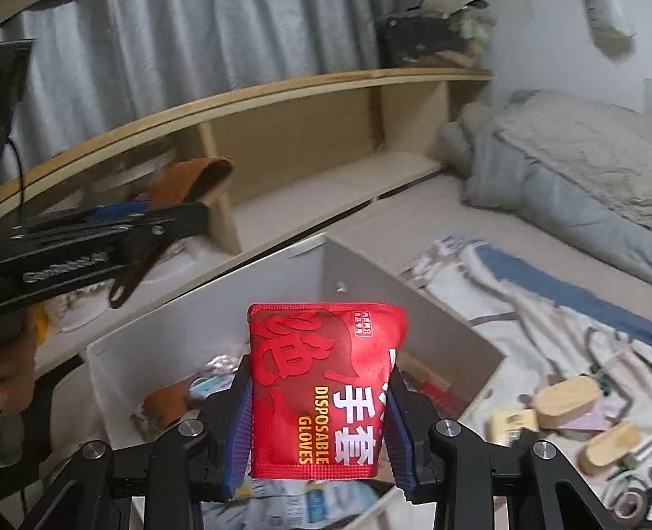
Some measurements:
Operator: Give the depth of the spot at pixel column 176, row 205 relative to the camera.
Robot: Around 0.162 meters
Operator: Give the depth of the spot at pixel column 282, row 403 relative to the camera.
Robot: Around 0.096 meters
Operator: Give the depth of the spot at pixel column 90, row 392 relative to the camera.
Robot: Around 0.377 meters
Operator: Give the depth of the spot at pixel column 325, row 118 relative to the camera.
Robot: Around 0.903 meters
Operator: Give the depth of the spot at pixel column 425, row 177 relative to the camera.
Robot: Around 0.892 meters
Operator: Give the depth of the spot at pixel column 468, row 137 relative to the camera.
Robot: Around 0.776 meters
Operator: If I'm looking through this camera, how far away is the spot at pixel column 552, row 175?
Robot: Around 0.588 meters
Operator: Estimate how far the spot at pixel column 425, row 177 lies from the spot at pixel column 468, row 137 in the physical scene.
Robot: Around 0.172 meters
